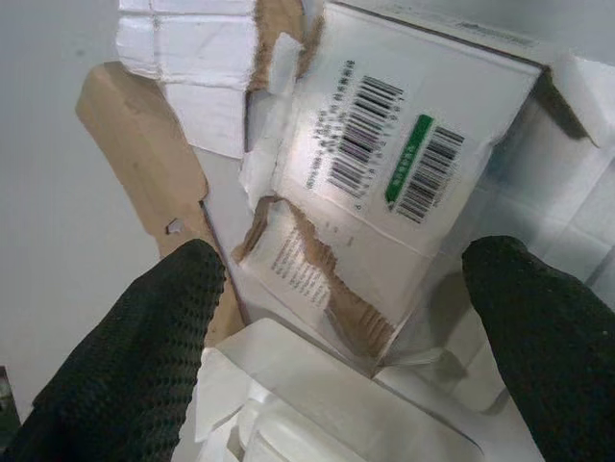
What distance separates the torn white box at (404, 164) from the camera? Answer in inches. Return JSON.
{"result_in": 3.8}
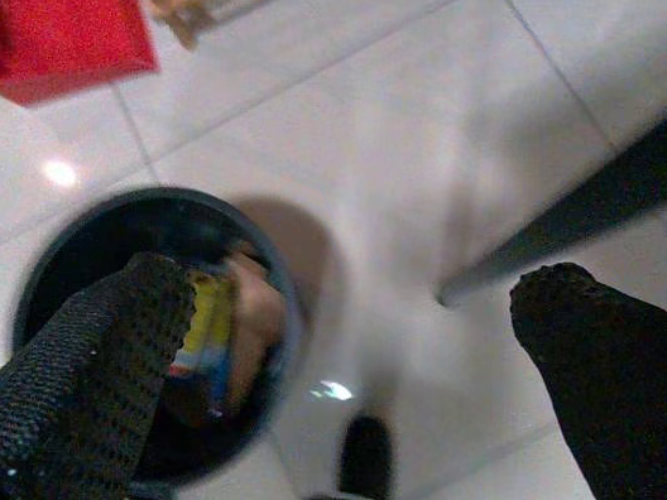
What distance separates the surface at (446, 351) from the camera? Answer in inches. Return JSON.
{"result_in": 25.0}
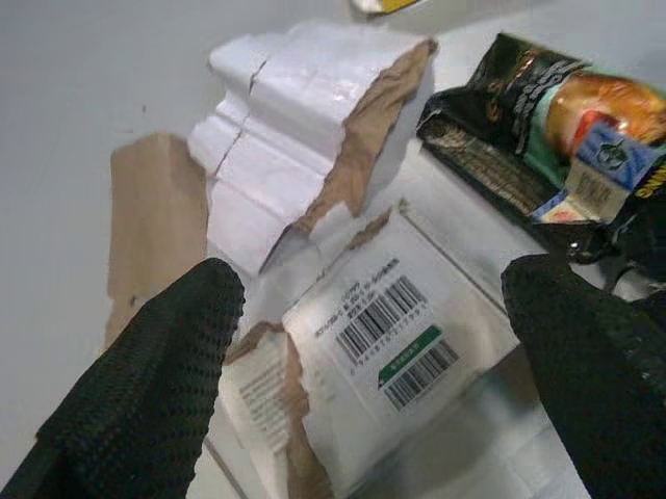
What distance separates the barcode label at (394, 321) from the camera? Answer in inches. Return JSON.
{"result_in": 5.8}
